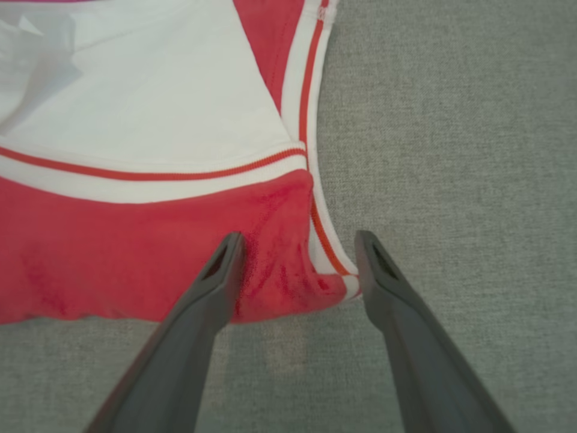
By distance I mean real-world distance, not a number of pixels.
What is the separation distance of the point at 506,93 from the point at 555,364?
0.124 metres

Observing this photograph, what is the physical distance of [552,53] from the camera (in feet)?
0.491

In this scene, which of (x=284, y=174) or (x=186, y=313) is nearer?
(x=186, y=313)

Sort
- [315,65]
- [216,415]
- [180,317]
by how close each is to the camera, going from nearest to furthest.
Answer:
1. [180,317]
2. [216,415]
3. [315,65]

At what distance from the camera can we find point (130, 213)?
4.76 inches

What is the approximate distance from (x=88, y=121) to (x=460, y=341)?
18.7 centimetres

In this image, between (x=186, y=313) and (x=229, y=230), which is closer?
(x=186, y=313)

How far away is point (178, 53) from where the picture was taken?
14.1 cm

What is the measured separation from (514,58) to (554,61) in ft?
0.071

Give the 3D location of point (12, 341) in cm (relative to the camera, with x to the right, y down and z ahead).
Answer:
(-12.1, 5.5, 12.5)

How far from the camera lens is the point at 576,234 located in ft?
0.418

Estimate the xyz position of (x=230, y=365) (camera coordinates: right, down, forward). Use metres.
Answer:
(-0.024, 0.061, 0.121)

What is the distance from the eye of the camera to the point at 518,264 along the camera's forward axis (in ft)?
0.411

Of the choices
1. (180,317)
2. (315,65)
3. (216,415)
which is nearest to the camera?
(180,317)

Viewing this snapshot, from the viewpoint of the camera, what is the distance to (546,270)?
0.409 ft

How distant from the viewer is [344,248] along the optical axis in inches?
5.04

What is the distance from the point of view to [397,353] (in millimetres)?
73

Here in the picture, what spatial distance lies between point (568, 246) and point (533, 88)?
80 millimetres

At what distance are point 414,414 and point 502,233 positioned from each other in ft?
0.326

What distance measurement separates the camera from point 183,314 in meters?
0.073

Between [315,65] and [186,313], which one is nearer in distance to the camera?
[186,313]

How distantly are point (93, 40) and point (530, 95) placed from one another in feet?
0.717

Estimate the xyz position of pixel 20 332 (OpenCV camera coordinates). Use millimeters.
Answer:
(-118, 51, 126)
